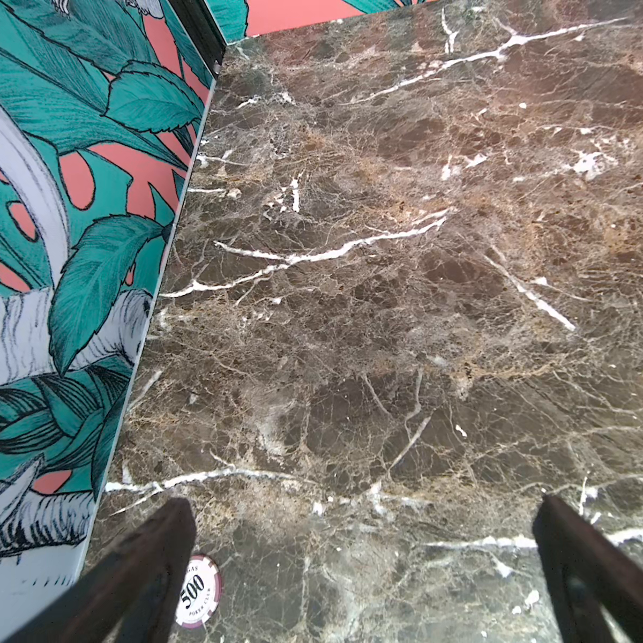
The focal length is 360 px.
<question>to reach the poker chip the gripper should move how much each direction in its frame
[centimeters]</question>
<answer>11.3 centimetres to the left, 18.8 centimetres down, 8.1 centimetres forward</answer>
